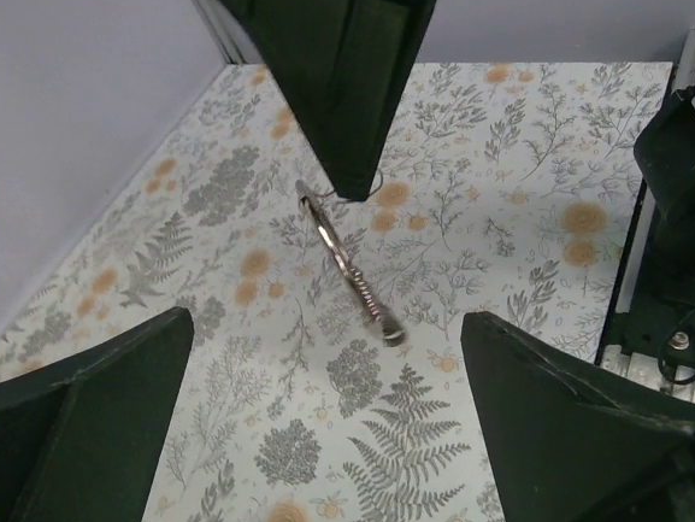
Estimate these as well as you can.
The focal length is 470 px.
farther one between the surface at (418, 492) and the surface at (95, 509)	the surface at (418, 492)
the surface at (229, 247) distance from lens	59.0 cm
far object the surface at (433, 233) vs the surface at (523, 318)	the surface at (433, 233)
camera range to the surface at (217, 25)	85.7 cm
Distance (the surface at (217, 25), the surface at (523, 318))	76.6 cm
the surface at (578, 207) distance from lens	46.1 cm
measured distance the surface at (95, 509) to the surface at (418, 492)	32.1 cm
